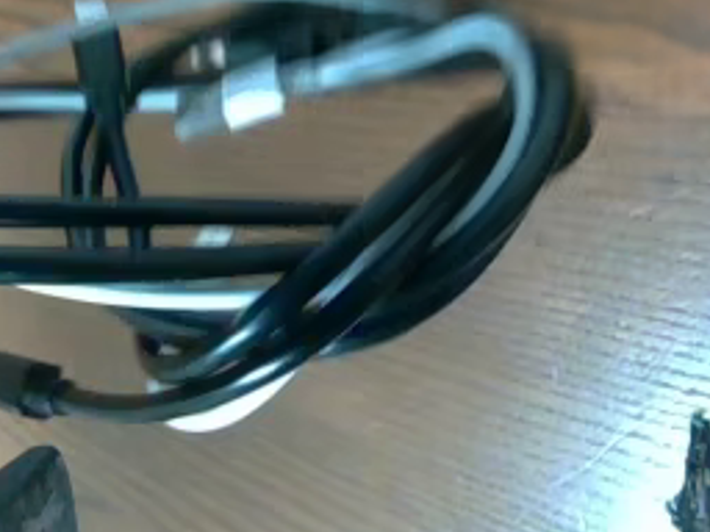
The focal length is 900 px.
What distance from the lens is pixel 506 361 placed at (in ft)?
0.831

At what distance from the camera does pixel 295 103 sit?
11.43 inches

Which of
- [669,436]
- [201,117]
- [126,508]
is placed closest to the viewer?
[669,436]

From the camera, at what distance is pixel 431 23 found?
0.252m

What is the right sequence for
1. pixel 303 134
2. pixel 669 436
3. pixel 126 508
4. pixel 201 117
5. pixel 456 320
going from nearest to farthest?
pixel 669 436 < pixel 456 320 < pixel 303 134 < pixel 201 117 < pixel 126 508

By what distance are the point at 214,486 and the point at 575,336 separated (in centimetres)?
16.6

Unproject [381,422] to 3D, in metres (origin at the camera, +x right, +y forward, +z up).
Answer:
(0.008, 0.286, -0.049)

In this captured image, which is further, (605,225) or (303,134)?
(303,134)

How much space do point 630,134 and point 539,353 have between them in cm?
6.4

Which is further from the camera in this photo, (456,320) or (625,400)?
(456,320)

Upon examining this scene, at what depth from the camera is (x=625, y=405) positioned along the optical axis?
23.2cm

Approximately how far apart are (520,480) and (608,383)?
0.136 feet

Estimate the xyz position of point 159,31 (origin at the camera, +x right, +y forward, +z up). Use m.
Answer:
(-0.072, 0.329, 0.087)

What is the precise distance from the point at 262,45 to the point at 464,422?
0.451ft

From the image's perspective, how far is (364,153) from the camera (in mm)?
275

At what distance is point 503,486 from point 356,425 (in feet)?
0.179

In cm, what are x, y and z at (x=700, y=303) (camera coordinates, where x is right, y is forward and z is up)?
(8.2, 21.5, -0.9)

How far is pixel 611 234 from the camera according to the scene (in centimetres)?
22.7

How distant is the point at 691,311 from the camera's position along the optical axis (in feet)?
0.713

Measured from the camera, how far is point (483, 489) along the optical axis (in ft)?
0.867

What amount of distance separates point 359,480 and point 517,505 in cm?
5.8

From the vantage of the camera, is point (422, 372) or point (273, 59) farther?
point (273, 59)

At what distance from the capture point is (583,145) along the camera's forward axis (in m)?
0.229
